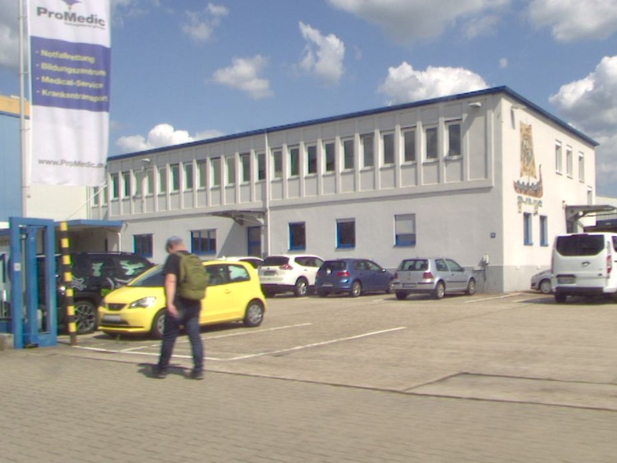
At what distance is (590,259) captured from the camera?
17711 millimetres

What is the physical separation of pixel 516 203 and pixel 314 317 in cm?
1307

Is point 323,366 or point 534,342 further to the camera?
point 534,342

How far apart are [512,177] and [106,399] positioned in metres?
21.7

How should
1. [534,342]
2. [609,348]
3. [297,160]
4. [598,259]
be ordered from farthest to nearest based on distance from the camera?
[297,160], [598,259], [534,342], [609,348]

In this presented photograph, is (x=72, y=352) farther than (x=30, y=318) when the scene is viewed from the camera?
No

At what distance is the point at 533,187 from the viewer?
2769 centimetres

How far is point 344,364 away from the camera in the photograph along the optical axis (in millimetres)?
8832

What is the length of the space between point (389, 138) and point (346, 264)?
905 centimetres

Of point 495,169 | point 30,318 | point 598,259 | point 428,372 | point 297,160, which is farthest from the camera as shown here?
point 297,160

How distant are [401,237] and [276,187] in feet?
25.1

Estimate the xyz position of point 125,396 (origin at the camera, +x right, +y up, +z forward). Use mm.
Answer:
(-1981, -1731, 7291)

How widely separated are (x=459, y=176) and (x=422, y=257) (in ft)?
11.7

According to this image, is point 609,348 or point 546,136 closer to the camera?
point 609,348

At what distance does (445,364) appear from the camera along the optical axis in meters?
8.57

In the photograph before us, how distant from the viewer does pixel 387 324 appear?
14.4 meters

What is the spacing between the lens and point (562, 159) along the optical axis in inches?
1225

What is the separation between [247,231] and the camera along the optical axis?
33895mm

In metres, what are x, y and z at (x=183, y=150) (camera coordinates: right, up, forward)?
(-6.72, 4.20, 36.98)

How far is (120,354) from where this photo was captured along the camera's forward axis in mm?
10535

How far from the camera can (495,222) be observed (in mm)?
25170

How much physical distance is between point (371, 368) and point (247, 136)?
2641cm

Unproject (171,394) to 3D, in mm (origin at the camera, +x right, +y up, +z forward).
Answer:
(-1474, -1713, 7215)
